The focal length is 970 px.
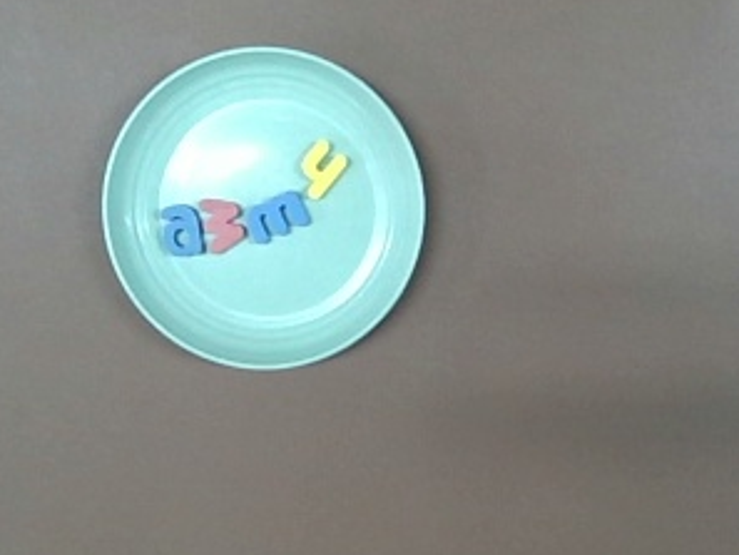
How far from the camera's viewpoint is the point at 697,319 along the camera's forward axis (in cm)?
63.7

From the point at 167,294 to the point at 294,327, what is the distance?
0.273ft

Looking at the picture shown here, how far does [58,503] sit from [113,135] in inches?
9.71

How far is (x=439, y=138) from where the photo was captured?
622mm

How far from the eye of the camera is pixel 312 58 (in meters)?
0.592

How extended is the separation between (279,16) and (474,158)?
152 millimetres

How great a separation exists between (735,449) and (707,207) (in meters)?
0.165

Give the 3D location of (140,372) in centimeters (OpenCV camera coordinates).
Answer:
(-15.0, 6.2, 63.4)

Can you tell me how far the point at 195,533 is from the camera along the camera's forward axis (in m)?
0.645

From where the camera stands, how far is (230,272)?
622 mm

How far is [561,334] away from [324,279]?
16.0 cm

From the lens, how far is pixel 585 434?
0.643 metres

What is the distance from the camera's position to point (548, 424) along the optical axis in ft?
2.106

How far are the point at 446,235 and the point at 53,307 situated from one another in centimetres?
26.0

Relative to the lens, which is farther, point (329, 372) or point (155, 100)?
point (329, 372)

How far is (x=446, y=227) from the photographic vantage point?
24.72 inches

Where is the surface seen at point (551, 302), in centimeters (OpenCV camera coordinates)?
(12.0, 1.7, 63.4)

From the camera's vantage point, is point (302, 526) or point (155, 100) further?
point (302, 526)

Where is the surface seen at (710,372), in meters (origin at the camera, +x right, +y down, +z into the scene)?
(0.228, 0.063, 0.641)

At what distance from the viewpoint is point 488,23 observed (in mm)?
616
